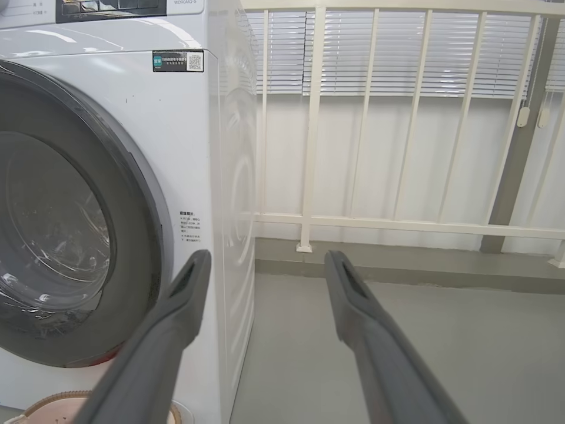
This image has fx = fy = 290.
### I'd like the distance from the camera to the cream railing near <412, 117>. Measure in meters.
Approx. 1.273 m.

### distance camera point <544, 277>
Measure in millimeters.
Approx. 1222 mm.

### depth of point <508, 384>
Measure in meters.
Approx. 0.742 m.

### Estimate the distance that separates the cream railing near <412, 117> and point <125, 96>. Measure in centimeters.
Approx. 118.9 cm.

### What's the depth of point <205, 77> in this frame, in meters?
Approx. 0.359 m.

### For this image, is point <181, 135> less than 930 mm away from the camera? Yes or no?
Yes.

